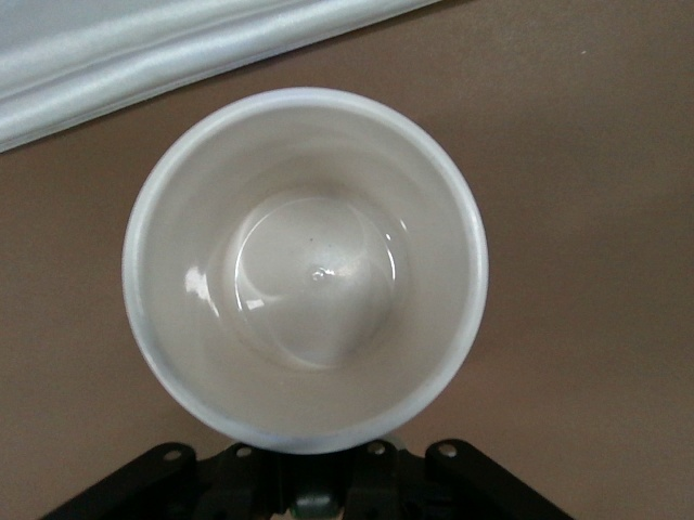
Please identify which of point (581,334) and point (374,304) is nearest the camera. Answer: Point (374,304)
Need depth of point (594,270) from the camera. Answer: 0.217 meters
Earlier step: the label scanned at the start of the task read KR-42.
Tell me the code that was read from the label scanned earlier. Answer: The label scanned earlier read KR-42.
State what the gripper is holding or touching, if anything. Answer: Possibly the rim of a white container.
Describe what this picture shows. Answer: A round white container is seen from above on a brown surface, with black gripper parts at the bottom edge and a silvery-white object in the top left corner.
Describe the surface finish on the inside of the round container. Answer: The inside is smooth and glossy, with bright reflections of light.
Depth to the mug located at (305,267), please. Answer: 0.178 meters
